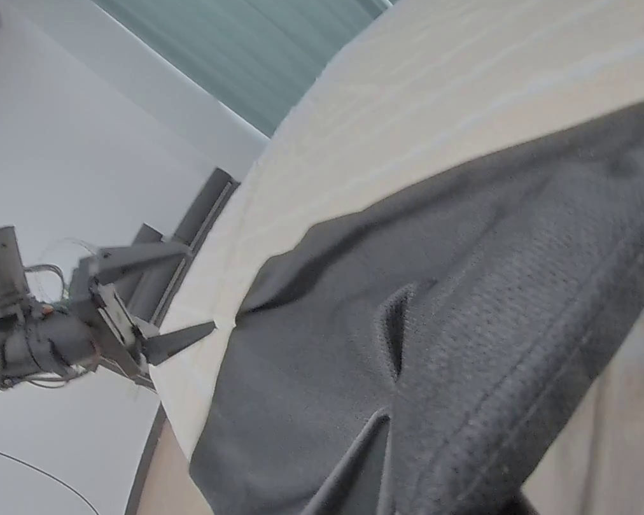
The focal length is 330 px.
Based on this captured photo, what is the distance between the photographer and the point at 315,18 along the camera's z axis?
5.179ft

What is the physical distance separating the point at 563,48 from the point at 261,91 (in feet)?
7.926

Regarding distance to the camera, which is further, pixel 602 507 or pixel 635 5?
pixel 635 5

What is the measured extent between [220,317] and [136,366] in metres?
0.189

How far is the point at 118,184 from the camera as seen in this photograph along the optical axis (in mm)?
2349

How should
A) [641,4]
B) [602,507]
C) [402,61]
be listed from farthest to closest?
[402,61], [641,4], [602,507]

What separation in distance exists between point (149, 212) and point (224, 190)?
60.1cm

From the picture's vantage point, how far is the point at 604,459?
0.061 meters

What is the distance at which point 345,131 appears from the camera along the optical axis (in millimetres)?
451

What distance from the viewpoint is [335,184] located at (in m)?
0.358

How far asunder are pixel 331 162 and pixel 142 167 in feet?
8.245

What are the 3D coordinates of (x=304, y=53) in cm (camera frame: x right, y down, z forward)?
(-15.7, -121.4, 181.9)

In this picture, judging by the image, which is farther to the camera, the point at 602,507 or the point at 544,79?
the point at 544,79

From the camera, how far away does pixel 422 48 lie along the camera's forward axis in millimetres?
388

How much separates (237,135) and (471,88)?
259.1cm

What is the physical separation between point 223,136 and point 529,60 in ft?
8.581

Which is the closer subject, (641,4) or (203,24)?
(641,4)

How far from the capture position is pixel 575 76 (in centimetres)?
13.3

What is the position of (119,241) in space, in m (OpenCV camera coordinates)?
(-1.516, -0.099, 2.365)

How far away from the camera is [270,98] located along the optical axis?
226.9cm

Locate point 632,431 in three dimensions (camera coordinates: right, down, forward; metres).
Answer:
(0.080, 0.051, 0.058)

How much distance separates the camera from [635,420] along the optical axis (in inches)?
2.32

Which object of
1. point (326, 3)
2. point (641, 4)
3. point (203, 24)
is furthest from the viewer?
point (203, 24)
